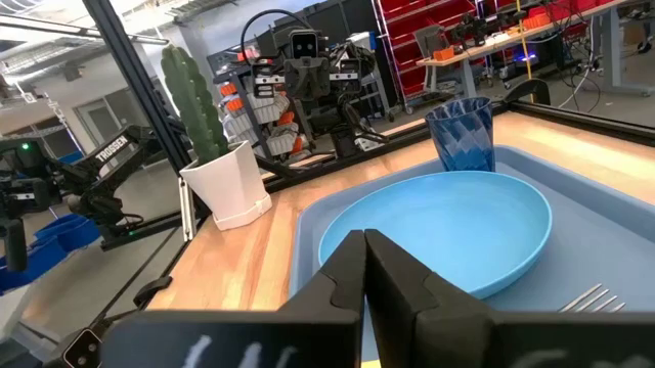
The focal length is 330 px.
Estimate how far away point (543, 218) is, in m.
0.32
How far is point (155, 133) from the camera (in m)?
0.73
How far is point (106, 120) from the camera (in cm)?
440.4
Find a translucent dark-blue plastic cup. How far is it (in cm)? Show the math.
Pixel: (461, 121)
Edges: (433, 137), (492, 133)
Size in the image = √((492 − 433)² + (137 − 133)²) = 59 px
Real size ≈ 7.5 cm
Depth = focal length × real size ÷ size in the image = 330 × 7.5 ÷ 59 = 41.9 cm
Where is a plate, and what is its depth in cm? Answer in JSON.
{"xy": [467, 219], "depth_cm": 39.3}
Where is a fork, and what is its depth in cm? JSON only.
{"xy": [590, 291], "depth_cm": 25.9}
